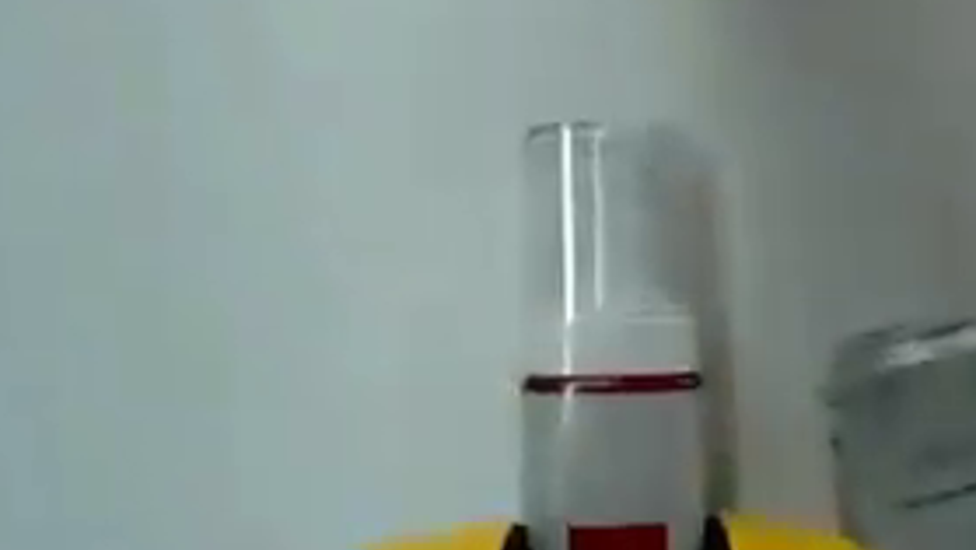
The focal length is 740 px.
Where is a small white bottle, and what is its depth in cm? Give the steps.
Position in the image: (610, 380)
Endpoints: (521, 469), (700, 464)
Apparent span = √((700 − 521)² + (469 − 464)²) = 179 px
True span ≈ 2.7 cm
Distance = focal length × true span / apparent span = 740 × 2.7 / 179 = 11.2 cm
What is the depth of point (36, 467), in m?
0.133
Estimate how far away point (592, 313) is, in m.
0.117
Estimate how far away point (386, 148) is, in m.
0.143
